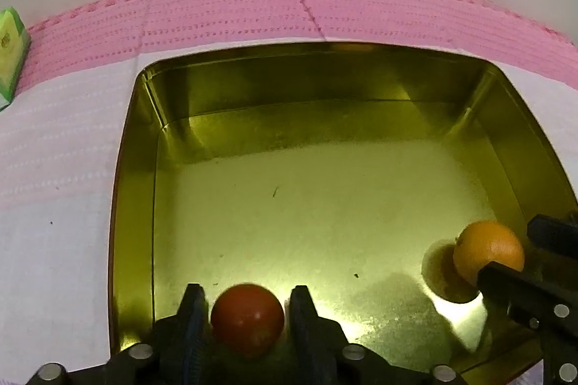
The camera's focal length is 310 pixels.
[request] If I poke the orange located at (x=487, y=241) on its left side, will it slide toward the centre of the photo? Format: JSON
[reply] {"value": "no"}
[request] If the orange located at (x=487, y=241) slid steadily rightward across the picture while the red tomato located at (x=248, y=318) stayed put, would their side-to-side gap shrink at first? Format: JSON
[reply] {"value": "no"}
